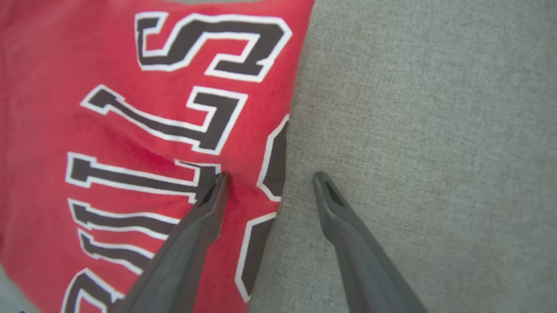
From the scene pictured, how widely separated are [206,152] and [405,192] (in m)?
0.090

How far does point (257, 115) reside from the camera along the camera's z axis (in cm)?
8.6

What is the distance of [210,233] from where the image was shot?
77 mm

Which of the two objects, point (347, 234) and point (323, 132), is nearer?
point (347, 234)

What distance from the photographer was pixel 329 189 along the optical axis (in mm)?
93

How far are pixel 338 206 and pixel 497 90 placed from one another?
0.094 metres

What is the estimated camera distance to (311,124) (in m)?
0.104

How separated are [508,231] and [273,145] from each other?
0.364 ft

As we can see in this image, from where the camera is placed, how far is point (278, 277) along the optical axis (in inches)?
4.04

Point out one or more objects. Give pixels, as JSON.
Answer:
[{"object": "red cloth", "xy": [131, 131]}]

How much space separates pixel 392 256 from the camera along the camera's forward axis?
0.312 feet

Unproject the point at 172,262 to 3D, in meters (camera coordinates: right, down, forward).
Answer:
(-0.030, 0.031, 0.060)

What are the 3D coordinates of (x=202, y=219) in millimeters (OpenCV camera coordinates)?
(-26, 22, 74)

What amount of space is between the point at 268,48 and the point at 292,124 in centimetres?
3.6

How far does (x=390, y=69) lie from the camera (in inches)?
4.04

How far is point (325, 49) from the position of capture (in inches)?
4.26

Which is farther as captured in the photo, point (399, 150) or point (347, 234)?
point (399, 150)
